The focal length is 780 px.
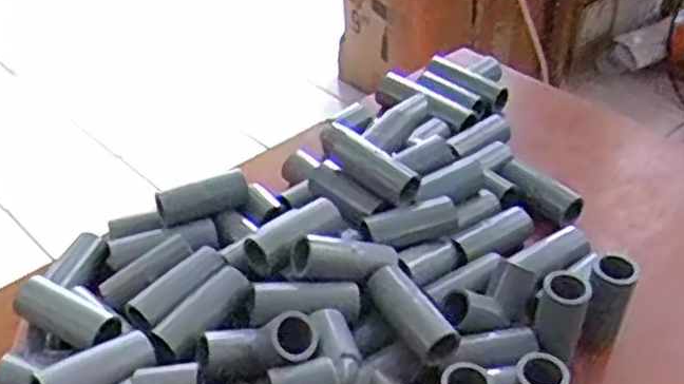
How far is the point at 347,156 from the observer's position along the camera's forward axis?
59.8cm

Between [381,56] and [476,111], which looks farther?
[381,56]

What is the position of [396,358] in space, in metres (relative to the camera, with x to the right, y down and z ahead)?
(0.035, 0.107, 0.505)

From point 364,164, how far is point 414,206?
49 millimetres

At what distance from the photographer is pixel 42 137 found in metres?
1.950

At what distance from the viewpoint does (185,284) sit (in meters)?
0.554

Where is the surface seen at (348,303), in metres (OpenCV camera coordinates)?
(0.005, 0.074, 0.520)

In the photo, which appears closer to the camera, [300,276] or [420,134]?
[300,276]

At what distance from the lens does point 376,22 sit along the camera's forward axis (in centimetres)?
196.4

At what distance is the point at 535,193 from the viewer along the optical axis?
2.166 ft

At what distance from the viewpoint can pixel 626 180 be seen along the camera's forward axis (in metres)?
0.743

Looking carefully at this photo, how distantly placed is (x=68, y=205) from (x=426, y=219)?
4.472 ft

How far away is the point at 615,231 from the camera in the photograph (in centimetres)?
72.0

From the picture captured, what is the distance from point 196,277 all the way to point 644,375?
31.0 cm

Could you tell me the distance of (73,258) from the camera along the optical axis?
589 millimetres

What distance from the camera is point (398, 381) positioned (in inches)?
19.90

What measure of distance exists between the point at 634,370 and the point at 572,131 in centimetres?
41.7

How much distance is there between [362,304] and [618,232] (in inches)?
12.07

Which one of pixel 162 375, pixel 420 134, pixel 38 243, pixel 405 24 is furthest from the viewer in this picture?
pixel 405 24

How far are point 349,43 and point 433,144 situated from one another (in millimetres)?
1520

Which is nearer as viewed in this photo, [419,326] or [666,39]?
[419,326]

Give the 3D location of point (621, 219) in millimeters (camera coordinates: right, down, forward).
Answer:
(248, 25, 697)

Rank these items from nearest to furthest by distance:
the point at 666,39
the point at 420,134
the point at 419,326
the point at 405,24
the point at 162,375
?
the point at 162,375 → the point at 419,326 → the point at 420,134 → the point at 405,24 → the point at 666,39
